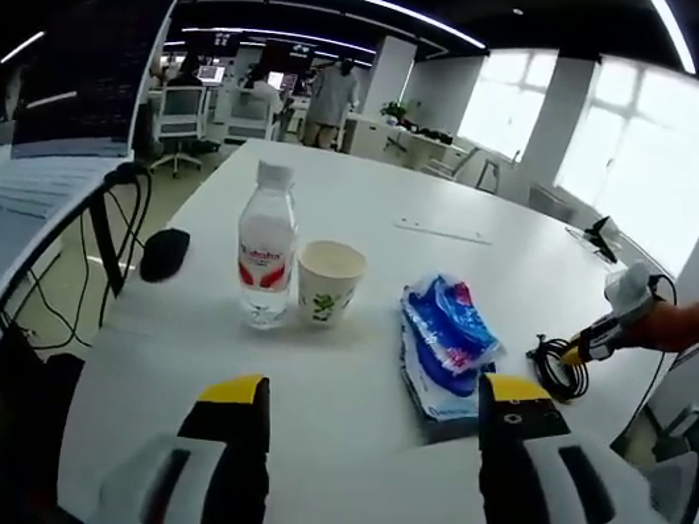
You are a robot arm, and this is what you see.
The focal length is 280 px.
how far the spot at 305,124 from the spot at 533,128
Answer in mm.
Straight line: 2720 mm.
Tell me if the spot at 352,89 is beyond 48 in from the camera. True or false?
True
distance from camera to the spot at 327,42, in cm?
The camera is 470.3 cm from the spot at 327,42.
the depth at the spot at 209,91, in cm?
It's 260.9 cm away.
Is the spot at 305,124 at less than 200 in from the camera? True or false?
True
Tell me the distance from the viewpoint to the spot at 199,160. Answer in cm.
It's roughly 284.0 cm from the lens.
